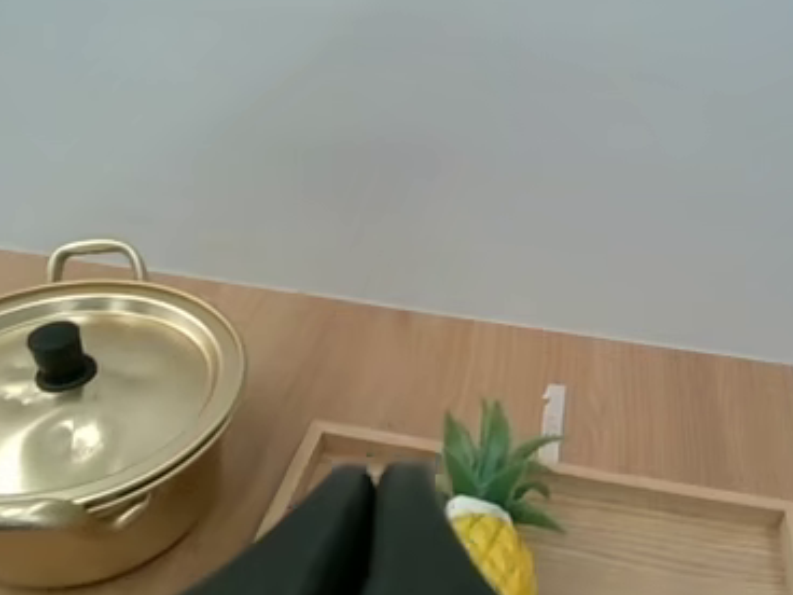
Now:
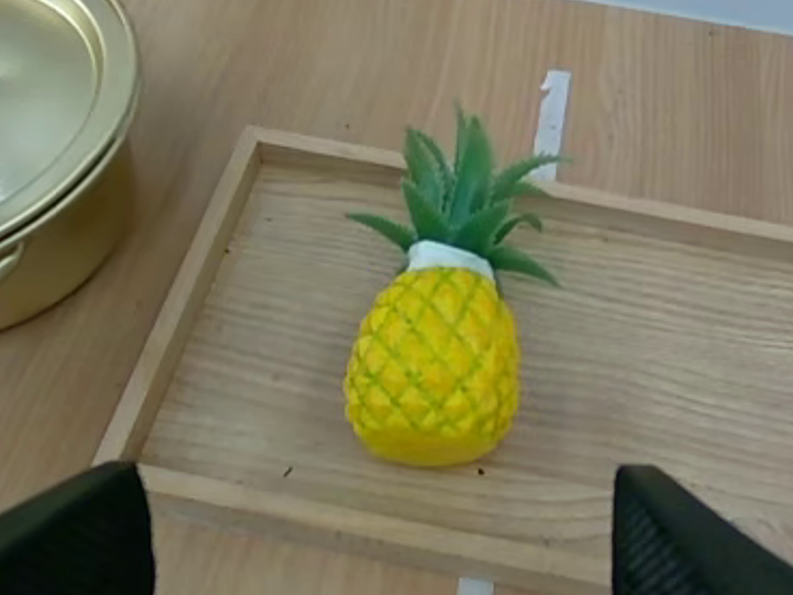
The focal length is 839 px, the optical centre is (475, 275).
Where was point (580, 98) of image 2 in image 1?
[575, 404]
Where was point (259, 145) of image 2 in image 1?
[323, 435]
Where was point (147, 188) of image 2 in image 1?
[229, 471]
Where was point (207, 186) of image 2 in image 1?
[277, 470]
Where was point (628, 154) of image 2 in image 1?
[615, 446]
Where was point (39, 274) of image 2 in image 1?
[150, 527]
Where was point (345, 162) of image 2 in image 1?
[391, 448]
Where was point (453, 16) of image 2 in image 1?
[471, 345]
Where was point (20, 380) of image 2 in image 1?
out of view
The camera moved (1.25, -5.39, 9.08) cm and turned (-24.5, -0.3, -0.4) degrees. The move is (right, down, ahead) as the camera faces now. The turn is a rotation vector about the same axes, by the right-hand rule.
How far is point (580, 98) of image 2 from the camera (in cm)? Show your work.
In image 1: (575, 404)
Lens distortion: small
Without the rotation = (575, 404) rotated by (24.5, 0.3, 0.4) degrees = (583, 39)
Shift in y = 39 - 98 = -59 px
Pixels from centre = 39 - 275 = -236 px
Depth = (focal length * move down - pixels from centre * move ahead) / shift = (839 * (-5.39) - (-236) * 9.08) / (-59) = (-4522.21 - (-2142.88)) / (-59) = -2379.33 / (-59) = 40.3 cm
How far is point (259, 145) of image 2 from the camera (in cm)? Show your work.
In image 1: (323, 435)
Lens distortion: small
Without the rotation = (323, 435) rotated by (24.5, 0.3, 0.4) degrees = (326, 69)
Shift in y = 69 - 145 = -76 px
Pixels from centre = 69 - 275 = -206 px
Depth = (focal length * move down - pixels from centre * move ahead) / shift = (839 * (-5.39) - (-206) * 9.08) / (-76) = (-4522.21 - (-1870.48)) / (-76) = -2651.73 / (-76) = 34.9 cm
